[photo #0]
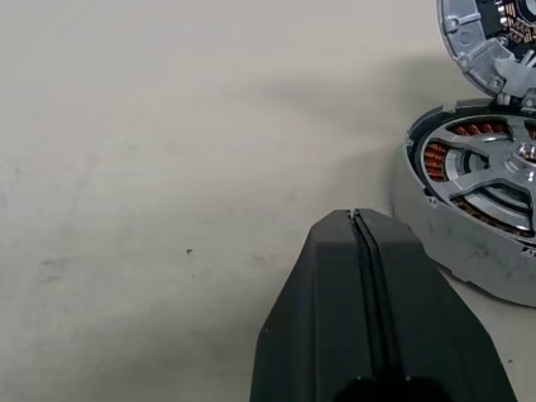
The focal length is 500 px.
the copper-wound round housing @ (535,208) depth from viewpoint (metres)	0.143
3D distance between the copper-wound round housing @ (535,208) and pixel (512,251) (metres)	0.018
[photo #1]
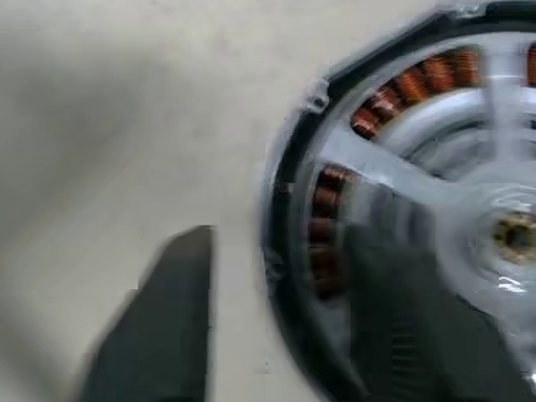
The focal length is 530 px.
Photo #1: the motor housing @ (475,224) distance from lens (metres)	0.097
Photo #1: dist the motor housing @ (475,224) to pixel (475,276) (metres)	0.009
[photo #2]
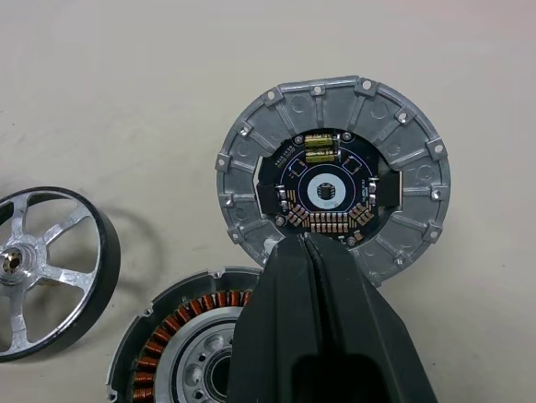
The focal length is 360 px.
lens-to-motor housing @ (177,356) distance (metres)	0.148
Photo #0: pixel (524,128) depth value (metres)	0.172
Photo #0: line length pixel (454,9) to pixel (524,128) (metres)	0.050
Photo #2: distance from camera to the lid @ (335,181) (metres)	0.147
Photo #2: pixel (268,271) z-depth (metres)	0.076
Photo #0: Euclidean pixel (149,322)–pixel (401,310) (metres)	0.095
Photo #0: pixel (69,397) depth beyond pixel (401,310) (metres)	0.061
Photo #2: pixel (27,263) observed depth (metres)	0.159
